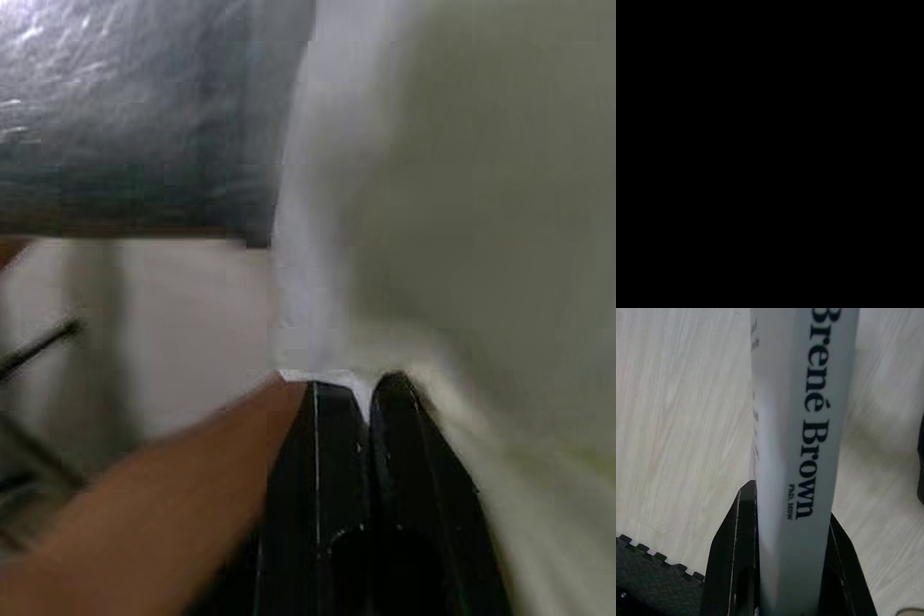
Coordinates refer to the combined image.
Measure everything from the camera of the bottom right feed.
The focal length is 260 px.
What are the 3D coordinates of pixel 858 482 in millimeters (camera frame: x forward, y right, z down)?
(489, 163, 37)

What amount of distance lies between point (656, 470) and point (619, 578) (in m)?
0.365

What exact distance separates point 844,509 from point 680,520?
36.6cm

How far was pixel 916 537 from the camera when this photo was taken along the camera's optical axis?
0.499 metres

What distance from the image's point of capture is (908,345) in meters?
0.413

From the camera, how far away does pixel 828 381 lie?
0.156ft

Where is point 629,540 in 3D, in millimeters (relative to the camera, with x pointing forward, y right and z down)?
(663, -365, 205)

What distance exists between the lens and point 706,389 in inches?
19.14

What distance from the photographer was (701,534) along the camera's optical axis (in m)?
0.603

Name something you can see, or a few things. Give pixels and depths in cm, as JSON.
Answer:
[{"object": "grey book", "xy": [802, 436], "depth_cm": 5.3}]

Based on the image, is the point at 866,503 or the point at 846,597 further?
the point at 866,503

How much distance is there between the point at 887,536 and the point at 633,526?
1.927 ft

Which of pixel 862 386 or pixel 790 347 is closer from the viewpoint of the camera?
pixel 790 347

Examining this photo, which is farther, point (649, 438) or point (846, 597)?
point (649, 438)

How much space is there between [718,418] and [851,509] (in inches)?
12.20

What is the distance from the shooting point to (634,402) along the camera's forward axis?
0.526 m

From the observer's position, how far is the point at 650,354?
1.582 feet

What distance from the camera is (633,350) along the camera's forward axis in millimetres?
487
